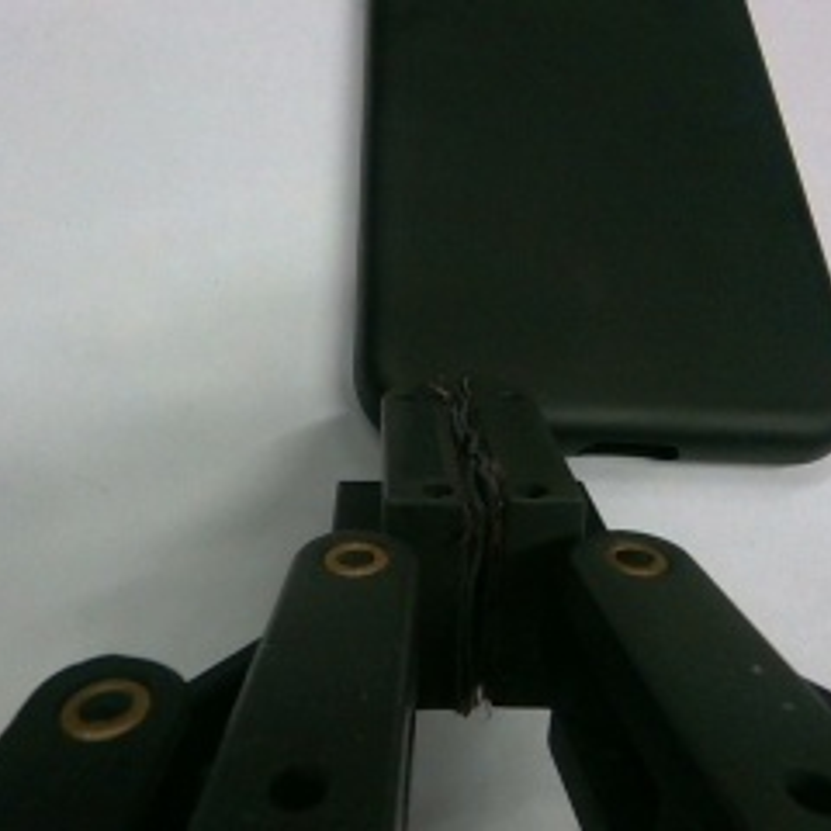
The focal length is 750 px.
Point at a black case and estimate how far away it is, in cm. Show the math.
Location: (593, 257)
Endpoints: (361, 230), (811, 230)
Span in the image = 811 − 361 = 450 px
Physical span ≈ 7.5 cm
Depth = focal length × physical span ÷ span in the image = 750 × 7.5 ÷ 450 = 12.5 cm
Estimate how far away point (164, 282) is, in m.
0.123
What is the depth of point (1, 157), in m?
0.132
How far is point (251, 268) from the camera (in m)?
0.126
